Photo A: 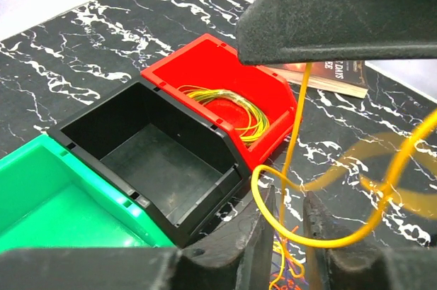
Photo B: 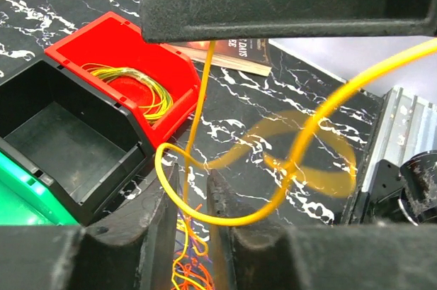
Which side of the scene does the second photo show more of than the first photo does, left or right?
Right
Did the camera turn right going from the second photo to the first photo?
No
